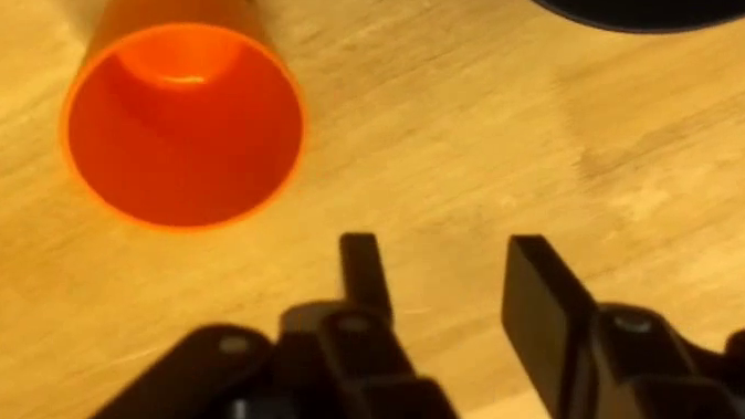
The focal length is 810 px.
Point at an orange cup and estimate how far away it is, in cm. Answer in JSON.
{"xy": [182, 108], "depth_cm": 32.7}
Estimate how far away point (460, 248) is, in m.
0.41
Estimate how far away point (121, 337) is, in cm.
42.6
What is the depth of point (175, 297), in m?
0.41
